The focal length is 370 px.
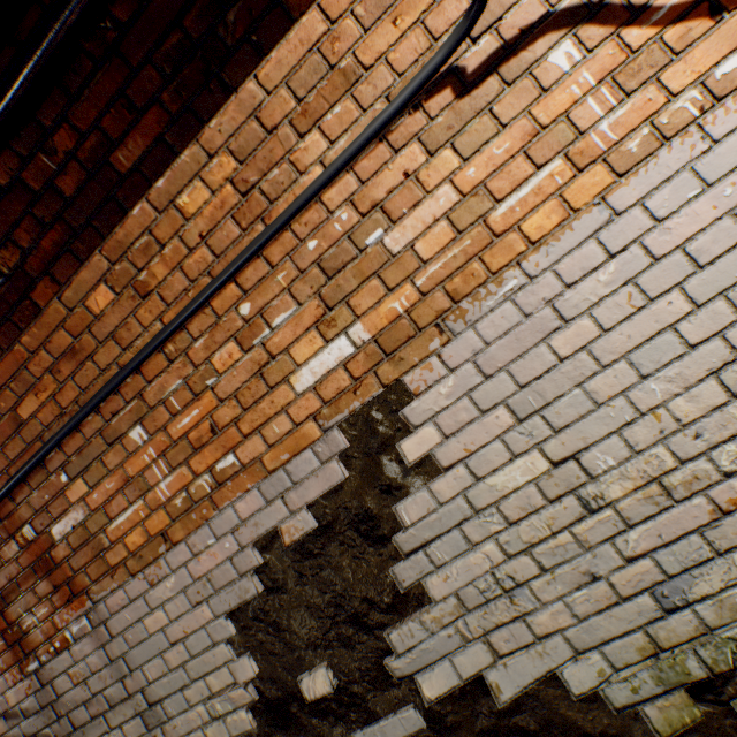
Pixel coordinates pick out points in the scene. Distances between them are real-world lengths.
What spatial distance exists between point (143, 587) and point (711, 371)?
8.02 feet

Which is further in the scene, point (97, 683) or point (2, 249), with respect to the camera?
point (97, 683)

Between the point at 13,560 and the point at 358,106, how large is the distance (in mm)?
2790

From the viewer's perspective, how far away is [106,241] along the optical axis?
1.54m

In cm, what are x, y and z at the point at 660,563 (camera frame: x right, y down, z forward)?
(93, 62, 117)

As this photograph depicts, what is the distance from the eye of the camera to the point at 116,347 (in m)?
1.66

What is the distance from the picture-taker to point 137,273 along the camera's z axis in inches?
61.9

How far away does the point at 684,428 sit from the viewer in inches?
45.1

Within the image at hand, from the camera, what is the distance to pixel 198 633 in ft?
5.53

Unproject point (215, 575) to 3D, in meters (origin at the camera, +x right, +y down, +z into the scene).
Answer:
(-0.68, 0.92, 1.65)

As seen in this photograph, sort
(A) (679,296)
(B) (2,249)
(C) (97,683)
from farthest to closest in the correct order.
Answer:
(C) (97,683), (B) (2,249), (A) (679,296)

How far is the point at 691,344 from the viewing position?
1133 millimetres

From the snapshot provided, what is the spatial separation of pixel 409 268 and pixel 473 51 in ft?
2.40

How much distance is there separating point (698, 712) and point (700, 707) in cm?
2

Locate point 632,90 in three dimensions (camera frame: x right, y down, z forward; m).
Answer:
(0.82, -0.86, 1.14)

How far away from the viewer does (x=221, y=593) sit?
5.34 ft

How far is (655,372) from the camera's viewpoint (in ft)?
3.81

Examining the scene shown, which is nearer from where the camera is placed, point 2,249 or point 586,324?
point 586,324

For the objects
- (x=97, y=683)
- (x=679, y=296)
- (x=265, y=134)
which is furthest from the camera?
(x=97, y=683)

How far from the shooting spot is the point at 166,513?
5.57 ft

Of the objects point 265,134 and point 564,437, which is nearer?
point 564,437

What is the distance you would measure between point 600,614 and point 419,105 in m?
1.83

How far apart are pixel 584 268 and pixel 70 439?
91.7 inches
